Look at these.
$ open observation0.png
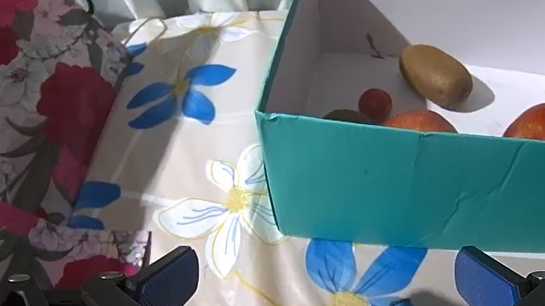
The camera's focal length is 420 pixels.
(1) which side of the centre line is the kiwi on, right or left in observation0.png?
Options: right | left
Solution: right
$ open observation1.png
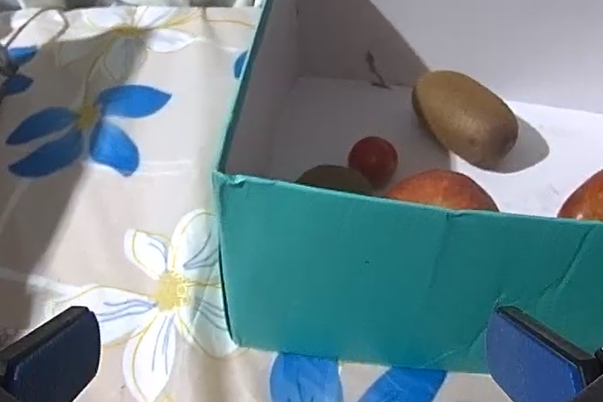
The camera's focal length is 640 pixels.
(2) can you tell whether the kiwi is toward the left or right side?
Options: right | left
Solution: right
